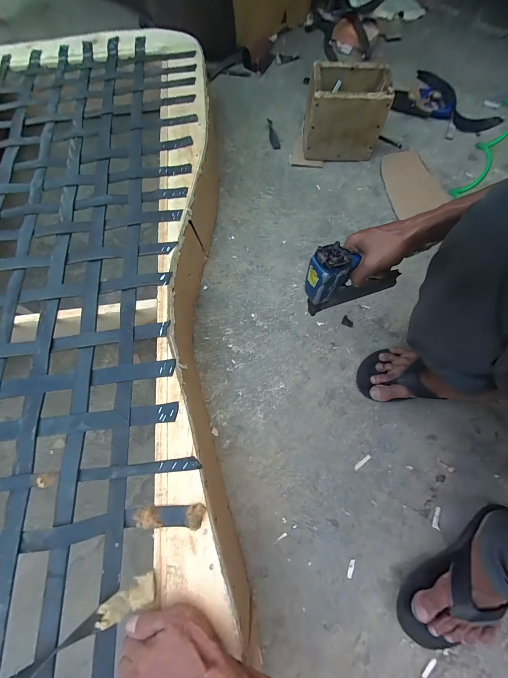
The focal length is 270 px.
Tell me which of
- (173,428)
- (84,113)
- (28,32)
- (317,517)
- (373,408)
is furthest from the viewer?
(28,32)

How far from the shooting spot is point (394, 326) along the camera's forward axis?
64.2cm

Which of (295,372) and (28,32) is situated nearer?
(295,372)

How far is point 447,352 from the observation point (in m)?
0.405

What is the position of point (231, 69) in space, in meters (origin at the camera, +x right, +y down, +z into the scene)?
(-0.079, -0.950, 0.970)

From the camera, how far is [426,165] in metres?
0.828

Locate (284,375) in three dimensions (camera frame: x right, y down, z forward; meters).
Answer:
(0.068, 0.080, 0.607)

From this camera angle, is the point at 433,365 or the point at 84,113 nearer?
the point at 433,365

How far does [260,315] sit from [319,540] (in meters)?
0.463

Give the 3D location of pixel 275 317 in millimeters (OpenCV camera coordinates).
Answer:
(52, -52, 655)

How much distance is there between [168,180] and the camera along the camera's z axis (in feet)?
2.015

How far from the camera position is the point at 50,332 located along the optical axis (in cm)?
48.1

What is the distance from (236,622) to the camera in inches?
13.36

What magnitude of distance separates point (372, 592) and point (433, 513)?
0.175 m

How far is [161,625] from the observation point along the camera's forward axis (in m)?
0.314

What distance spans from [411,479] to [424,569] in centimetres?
14.1

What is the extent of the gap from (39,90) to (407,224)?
1.005m

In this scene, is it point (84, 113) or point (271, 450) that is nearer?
point (271, 450)

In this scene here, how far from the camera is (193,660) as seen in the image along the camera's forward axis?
0.294 meters

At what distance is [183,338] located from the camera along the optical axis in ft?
2.094

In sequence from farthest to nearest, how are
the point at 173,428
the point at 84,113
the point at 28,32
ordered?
the point at 28,32 → the point at 84,113 → the point at 173,428

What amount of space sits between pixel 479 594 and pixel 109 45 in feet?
4.858

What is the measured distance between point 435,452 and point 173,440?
50.8 centimetres
